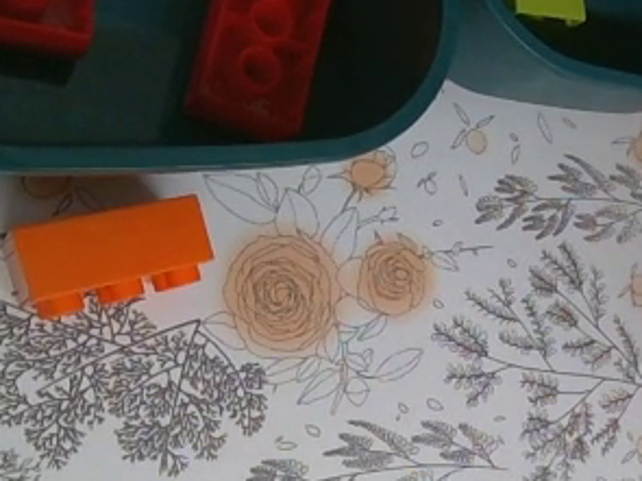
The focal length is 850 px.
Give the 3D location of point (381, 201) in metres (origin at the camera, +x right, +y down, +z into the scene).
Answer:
(0.022, -0.014, 0.306)

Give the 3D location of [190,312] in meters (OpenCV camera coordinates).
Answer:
(-0.039, 0.023, 0.274)

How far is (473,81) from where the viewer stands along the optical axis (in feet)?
1.00

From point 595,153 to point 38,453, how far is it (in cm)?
23.9

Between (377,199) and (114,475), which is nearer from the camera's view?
(114,475)

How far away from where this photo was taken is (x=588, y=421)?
33.0 cm

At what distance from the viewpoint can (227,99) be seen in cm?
26.2

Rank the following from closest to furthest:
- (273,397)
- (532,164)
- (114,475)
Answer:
1. (114,475)
2. (273,397)
3. (532,164)

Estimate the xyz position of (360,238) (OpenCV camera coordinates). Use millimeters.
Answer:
(14, -1, 300)

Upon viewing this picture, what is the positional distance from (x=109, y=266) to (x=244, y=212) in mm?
61

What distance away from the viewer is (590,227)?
34.4cm

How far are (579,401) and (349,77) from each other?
15.8 cm

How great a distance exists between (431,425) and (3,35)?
0.589 ft

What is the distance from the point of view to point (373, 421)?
29.3 centimetres

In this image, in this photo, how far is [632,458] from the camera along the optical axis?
33.7cm

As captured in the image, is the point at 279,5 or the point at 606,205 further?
the point at 606,205

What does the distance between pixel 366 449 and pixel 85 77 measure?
14.7 centimetres

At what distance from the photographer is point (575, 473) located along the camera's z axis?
32.4 cm

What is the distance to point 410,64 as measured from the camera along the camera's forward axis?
25.3 cm

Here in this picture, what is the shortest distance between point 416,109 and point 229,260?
0.08m

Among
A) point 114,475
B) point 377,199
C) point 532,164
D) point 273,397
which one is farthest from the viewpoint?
point 532,164

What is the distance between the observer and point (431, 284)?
12.20 inches

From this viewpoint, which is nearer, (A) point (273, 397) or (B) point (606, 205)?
(A) point (273, 397)
